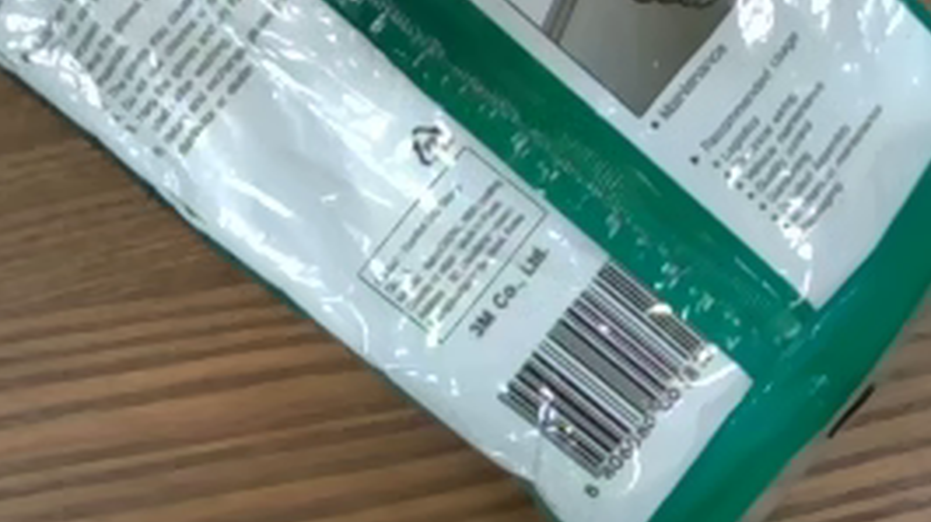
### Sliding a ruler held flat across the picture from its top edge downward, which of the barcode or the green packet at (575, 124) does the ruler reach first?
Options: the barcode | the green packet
the green packet

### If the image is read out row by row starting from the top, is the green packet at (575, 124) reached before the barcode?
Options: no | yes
yes

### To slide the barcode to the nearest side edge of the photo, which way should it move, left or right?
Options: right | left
right

